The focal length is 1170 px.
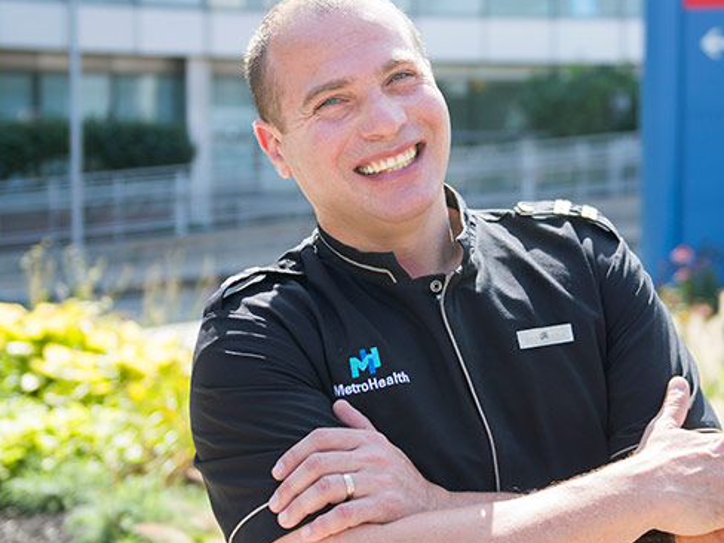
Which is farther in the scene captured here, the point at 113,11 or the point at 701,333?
the point at 113,11

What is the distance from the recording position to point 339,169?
2311 mm

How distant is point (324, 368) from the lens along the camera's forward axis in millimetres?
2187

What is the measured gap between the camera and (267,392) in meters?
2.10

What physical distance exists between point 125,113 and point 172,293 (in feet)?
79.0

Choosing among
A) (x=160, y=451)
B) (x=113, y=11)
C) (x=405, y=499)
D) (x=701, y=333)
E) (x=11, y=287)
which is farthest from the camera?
(x=113, y=11)

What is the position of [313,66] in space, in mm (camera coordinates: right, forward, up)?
(-92, 2271, 397)

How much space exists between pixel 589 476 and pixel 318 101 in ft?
2.89

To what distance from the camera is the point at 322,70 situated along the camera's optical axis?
2.26 m

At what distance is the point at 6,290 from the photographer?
19981 mm

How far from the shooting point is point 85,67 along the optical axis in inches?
1218

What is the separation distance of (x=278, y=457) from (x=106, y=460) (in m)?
4.01

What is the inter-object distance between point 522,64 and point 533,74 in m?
1.14

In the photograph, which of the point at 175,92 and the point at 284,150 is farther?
the point at 175,92

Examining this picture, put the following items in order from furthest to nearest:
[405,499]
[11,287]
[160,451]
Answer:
[11,287]
[160,451]
[405,499]

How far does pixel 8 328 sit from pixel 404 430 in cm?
597

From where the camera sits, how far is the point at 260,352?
84.2 inches

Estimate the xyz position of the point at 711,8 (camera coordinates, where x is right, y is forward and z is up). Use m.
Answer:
(2.53, 8.33, 1.91)

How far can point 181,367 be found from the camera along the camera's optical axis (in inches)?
257

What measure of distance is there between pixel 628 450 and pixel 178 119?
3082 cm

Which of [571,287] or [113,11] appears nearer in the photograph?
[571,287]

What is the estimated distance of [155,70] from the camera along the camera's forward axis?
32.0 meters

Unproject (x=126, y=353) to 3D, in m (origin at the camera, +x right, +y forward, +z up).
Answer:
(-1.38, 6.98, -0.49)
